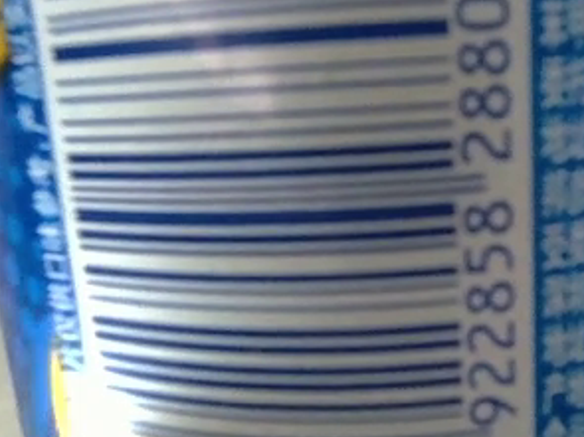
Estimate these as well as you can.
The distance between the lens and the spot at (373, 180) is 4.7 cm.
The camera's distance to the spot at (573, 402) comes out to 4.9 cm.
In this image, the depth of the spot at (305, 48) is roughly 4.7 cm.
